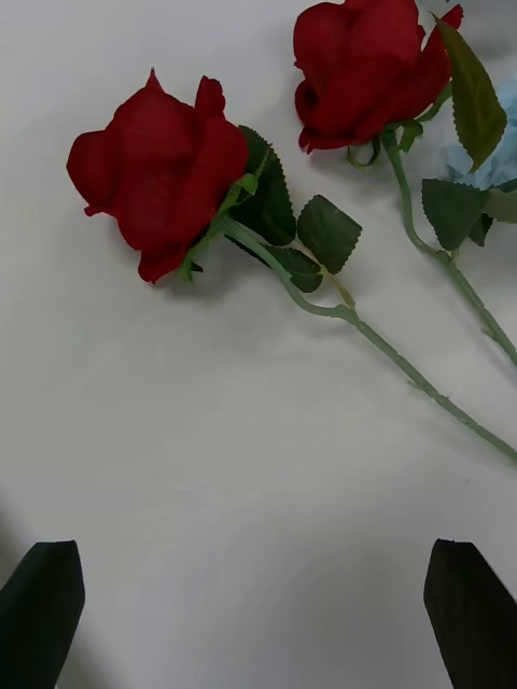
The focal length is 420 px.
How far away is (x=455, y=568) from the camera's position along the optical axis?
93 mm

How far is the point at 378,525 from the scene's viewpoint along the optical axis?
0.236m

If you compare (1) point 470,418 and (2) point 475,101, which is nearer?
(2) point 475,101

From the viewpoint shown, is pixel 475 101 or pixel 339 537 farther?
pixel 339 537

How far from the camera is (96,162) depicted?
0.175 meters

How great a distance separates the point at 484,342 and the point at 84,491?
244mm

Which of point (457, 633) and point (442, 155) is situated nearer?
point (457, 633)

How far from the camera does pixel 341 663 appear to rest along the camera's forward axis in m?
0.225

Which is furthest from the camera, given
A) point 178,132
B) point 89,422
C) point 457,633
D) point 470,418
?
point 470,418

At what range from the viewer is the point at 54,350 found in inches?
8.51

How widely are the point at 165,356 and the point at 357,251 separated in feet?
0.418

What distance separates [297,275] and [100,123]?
13.9cm

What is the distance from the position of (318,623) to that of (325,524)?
2.04 inches

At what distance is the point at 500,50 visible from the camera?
0.286 meters

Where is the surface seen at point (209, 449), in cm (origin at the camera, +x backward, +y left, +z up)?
(-22.4, 2.5, -5.6)

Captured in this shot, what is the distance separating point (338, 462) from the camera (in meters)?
0.236

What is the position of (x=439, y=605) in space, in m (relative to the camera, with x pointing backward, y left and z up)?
(-0.098, -0.043, -0.062)

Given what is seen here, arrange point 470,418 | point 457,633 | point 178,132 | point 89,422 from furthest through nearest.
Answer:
point 470,418 > point 89,422 > point 178,132 > point 457,633

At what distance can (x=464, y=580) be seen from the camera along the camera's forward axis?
89mm

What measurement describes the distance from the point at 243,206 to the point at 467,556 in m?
0.184

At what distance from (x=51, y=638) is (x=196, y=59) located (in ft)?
0.918

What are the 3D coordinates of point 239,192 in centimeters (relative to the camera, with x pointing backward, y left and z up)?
(-19.4, 0.8, 7.0)

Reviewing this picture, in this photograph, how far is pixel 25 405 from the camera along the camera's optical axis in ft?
0.692
